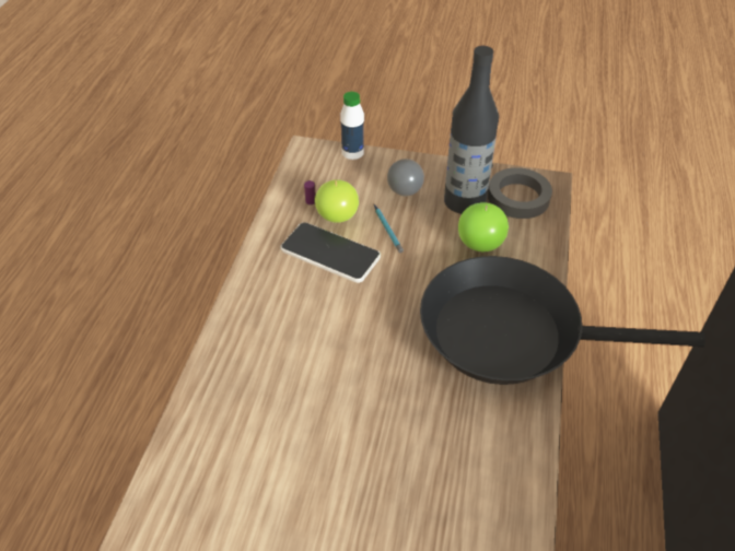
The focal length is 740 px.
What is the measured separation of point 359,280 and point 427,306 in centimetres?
13.3

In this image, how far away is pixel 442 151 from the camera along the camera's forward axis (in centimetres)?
261.2

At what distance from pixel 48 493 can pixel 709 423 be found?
4.821 ft

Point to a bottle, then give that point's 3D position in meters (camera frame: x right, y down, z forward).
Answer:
(352, 127), at (-0.027, -0.272, 1.370)

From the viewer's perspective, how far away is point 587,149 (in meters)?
2.620

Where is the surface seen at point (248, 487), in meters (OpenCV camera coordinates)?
(-0.154, 0.275, 0.968)

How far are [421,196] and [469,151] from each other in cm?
16.3

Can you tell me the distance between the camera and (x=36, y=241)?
231.1 centimetres

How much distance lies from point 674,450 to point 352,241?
3.166 ft

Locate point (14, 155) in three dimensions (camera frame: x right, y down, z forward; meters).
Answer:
(-1.222, -0.415, 2.596)

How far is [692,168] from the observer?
2.546 meters

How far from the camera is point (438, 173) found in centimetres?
139.6

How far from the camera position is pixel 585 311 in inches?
83.37

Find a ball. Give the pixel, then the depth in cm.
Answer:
[405,177], 130.4 cm

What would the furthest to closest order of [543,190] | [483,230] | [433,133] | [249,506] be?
[433,133]
[543,190]
[483,230]
[249,506]

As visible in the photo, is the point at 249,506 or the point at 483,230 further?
the point at 483,230

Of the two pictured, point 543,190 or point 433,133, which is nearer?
point 543,190

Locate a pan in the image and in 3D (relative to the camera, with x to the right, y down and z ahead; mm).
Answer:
(515,320), at (229, 70, 1150)

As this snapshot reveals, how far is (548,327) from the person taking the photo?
1141 mm

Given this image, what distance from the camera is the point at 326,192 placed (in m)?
1.261
